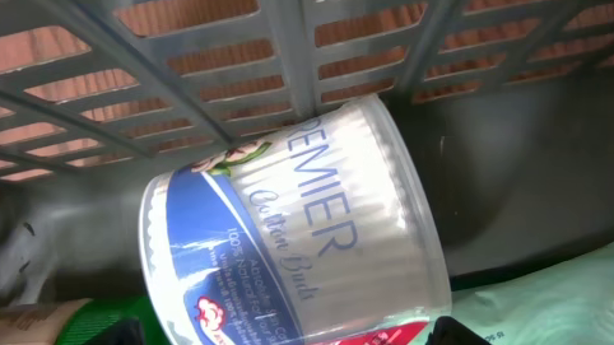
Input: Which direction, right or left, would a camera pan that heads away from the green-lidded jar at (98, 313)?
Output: Right.
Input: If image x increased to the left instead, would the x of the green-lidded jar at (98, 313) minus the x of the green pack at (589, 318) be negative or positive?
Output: Positive.
